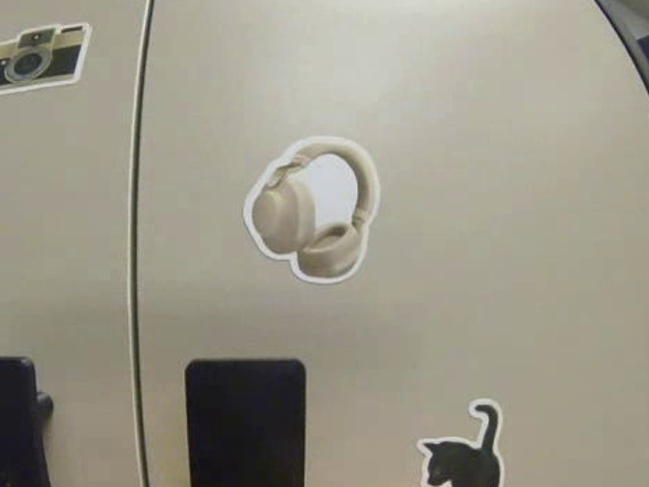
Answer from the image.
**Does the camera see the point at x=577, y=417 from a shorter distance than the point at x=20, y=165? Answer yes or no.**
No

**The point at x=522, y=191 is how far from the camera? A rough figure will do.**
6 inches

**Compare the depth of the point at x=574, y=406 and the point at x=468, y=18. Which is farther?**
The point at x=468, y=18

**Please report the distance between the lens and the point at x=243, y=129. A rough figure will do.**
6 inches

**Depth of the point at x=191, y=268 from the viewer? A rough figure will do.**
5 inches

